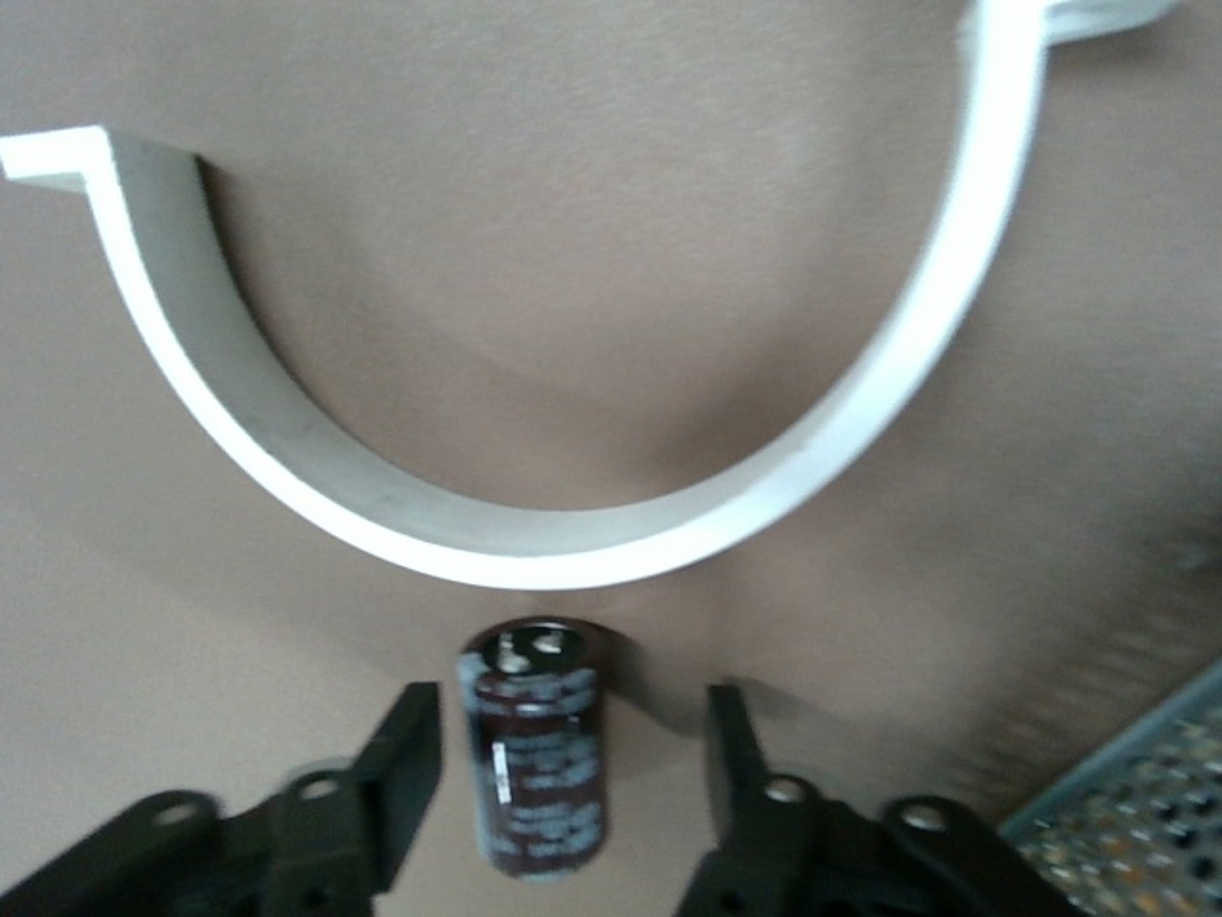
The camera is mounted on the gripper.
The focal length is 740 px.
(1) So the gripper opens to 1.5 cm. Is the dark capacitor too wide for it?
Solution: yes
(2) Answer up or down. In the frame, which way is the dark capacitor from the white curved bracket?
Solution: down
